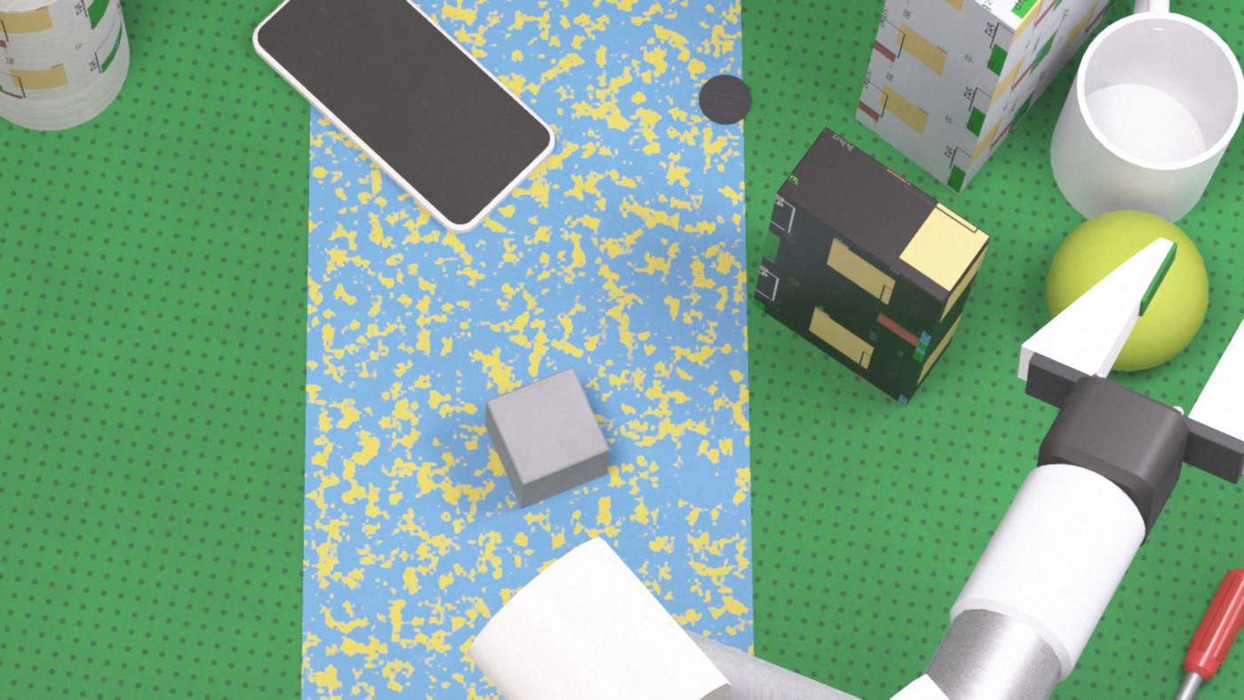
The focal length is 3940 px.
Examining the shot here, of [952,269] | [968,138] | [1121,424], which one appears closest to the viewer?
[1121,424]

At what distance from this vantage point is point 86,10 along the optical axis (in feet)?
5.830

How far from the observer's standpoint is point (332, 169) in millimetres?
1883

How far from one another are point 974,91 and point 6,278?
0.466 metres

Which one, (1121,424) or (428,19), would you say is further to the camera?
(428,19)

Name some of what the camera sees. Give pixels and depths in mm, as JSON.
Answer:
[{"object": "cube", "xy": [546, 437], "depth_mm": 1802}, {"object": "box", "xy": [867, 266], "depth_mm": 1728}]

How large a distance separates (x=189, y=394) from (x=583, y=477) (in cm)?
19.0

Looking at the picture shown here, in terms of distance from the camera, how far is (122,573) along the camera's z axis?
5.974 feet

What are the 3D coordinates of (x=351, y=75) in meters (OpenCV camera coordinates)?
(-0.130, -0.132, 1.889)

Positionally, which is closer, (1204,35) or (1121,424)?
(1121,424)

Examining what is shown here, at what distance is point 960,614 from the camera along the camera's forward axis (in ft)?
4.925

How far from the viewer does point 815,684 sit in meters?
1.386

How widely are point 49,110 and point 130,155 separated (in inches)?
1.84

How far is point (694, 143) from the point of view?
6.214ft

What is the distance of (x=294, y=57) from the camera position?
1891mm

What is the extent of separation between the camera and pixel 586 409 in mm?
1806

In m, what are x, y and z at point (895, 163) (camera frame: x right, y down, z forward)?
(0.132, -0.090, 1.895)

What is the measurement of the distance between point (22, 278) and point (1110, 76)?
1.734ft
